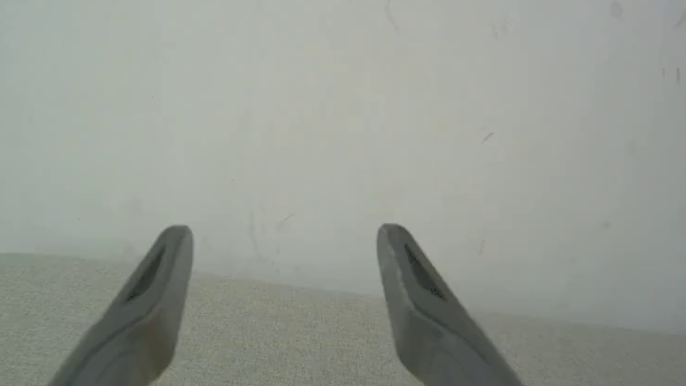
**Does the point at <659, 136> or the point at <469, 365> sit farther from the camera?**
The point at <659, 136>

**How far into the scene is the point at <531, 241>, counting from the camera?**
52.7 cm

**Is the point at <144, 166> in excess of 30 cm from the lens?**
Yes

